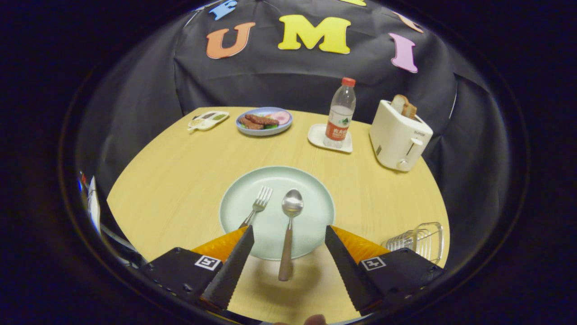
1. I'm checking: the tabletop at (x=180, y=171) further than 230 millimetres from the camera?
yes
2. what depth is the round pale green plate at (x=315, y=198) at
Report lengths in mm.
275
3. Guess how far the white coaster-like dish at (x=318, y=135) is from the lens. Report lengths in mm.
464
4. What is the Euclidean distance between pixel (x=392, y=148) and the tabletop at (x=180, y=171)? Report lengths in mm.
588
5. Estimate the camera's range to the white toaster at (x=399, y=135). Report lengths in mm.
283
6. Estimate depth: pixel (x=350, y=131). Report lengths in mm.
511
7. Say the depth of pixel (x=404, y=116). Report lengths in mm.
291
